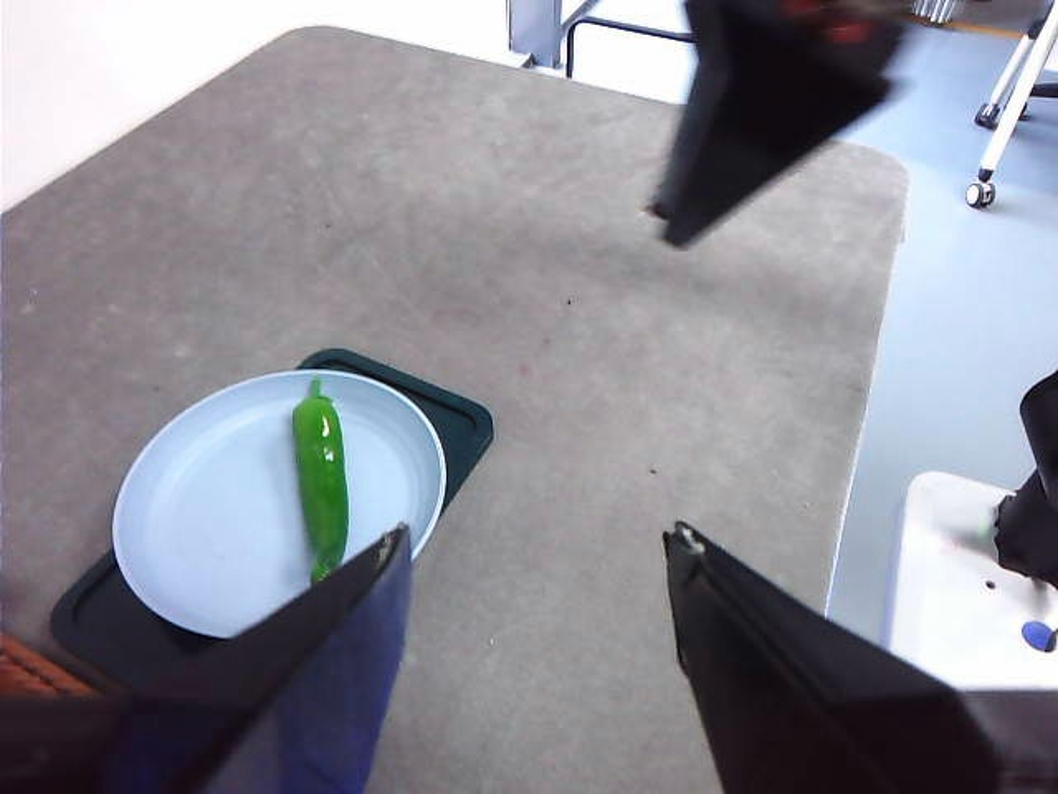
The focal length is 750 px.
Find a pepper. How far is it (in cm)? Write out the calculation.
Pixel: (318, 429)
Edges: (300, 482), (344, 477)
Apparent span = √((344 − 300)² + (482 − 477)²) = 44 px
Actual span ≈ 2.8 cm
Distance from the camera = focal length × actual span / apparent span = 750 × 2.8 / 44 = 47.7 cm
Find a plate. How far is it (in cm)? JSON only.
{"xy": [210, 545], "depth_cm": 47.4}
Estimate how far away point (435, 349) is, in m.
0.600
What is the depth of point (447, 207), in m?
0.727
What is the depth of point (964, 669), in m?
0.437
